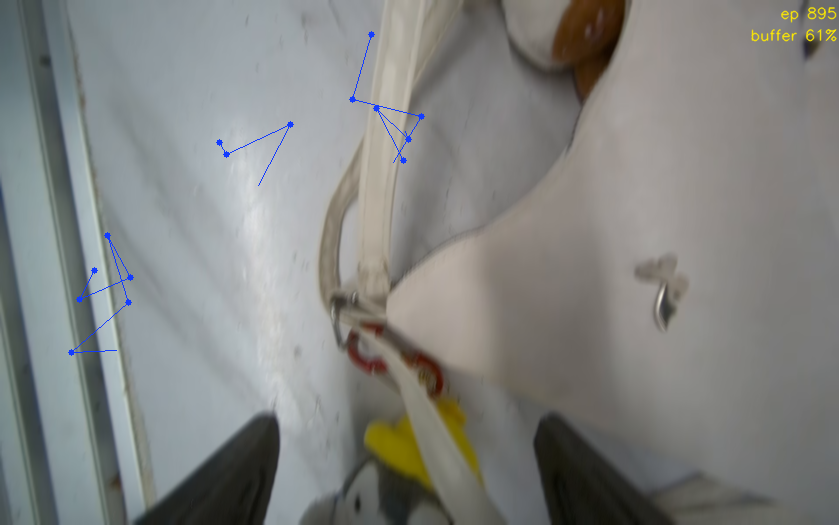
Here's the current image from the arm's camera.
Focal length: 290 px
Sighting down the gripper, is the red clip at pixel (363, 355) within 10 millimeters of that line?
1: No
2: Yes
1: No
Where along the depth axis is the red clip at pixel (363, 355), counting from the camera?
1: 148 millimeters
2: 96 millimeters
1: 148 millimeters
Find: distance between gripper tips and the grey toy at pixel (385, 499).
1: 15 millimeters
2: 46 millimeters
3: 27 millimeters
3: 27 millimeters
